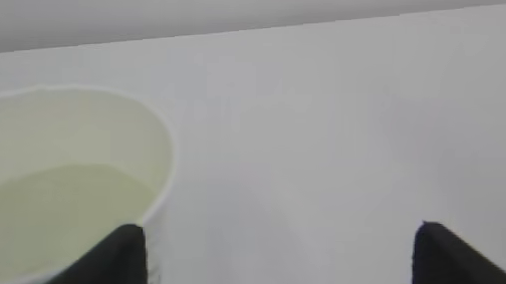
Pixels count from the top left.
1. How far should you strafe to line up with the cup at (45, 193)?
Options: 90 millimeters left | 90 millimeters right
90 millimeters left
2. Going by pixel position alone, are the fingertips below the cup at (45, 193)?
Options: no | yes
yes
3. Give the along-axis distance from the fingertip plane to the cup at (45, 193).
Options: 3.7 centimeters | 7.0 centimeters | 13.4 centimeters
7.0 centimeters
